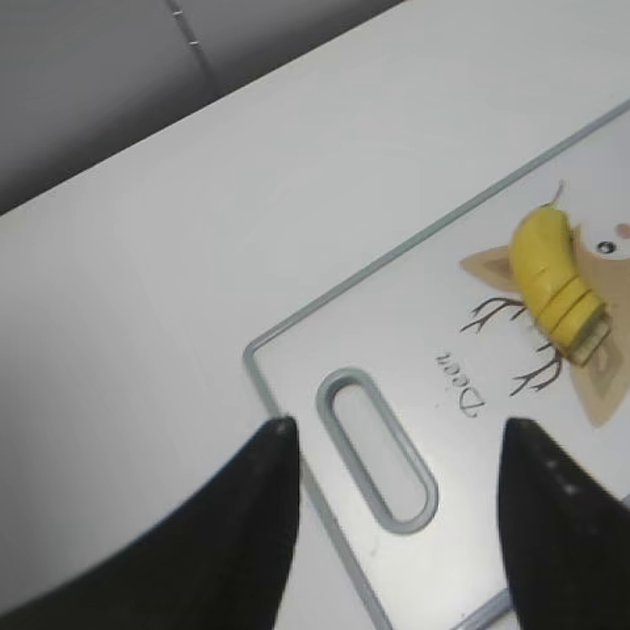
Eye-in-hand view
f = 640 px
> Which side would I find the banana on relative to my fingers, left or right? Answer in a sentence.
To grasp the banana, the jaws have to slide right.
> Depth of the banana from the viewer (centimetres)? Answer in a sentence.
The banana appears at a camera distance of 36.9 cm.
